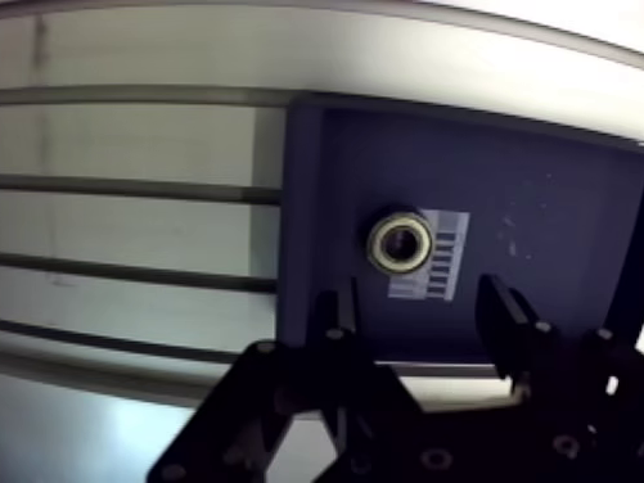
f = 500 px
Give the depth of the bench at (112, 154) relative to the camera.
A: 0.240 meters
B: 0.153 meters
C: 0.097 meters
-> A
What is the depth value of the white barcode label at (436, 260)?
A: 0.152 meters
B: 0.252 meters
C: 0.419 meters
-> B
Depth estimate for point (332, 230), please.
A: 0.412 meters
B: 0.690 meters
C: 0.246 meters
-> C
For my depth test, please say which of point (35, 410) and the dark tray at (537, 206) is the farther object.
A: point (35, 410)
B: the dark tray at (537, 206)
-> A
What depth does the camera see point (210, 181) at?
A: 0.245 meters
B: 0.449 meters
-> A
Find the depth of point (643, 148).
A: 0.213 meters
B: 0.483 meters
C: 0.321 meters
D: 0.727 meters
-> A
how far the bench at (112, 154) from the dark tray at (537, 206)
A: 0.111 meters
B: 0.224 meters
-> B
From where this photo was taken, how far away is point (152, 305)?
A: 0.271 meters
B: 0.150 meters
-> A
